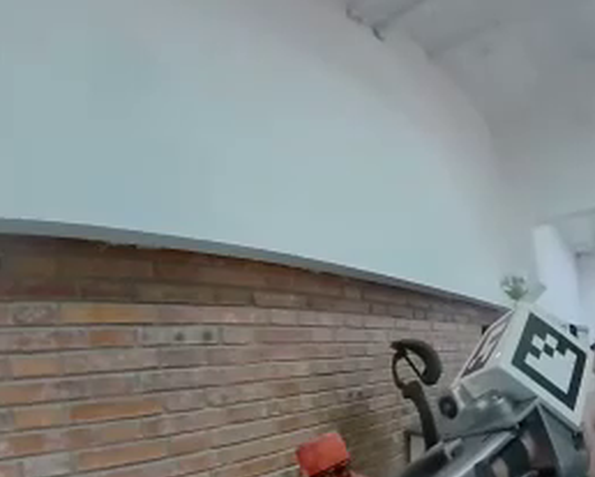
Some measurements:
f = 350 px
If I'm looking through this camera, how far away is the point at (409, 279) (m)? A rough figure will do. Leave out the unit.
1.51
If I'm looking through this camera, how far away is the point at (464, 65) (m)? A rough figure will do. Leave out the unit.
2.67
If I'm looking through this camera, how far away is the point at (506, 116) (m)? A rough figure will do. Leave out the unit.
3.09
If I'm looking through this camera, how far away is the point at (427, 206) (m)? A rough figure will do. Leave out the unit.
1.81
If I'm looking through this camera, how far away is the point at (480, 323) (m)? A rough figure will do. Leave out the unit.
2.33
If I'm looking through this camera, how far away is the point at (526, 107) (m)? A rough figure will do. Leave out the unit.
2.98
